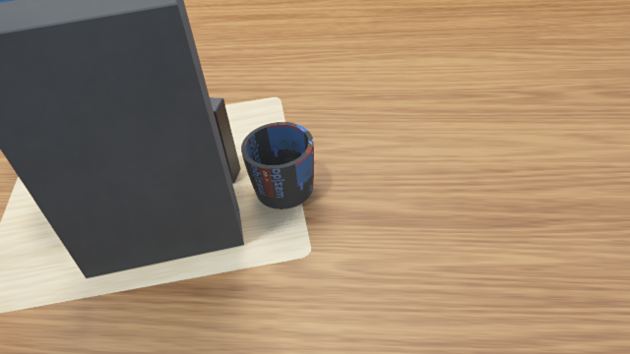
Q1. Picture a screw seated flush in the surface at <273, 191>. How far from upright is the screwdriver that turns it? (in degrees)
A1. 84

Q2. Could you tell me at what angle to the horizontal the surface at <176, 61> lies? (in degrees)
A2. 90

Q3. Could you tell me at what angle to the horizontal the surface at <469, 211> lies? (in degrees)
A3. 0

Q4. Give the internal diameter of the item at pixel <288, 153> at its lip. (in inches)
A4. 2.0

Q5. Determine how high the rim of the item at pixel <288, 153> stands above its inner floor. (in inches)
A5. 1.7

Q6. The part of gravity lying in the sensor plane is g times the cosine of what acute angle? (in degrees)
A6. 43

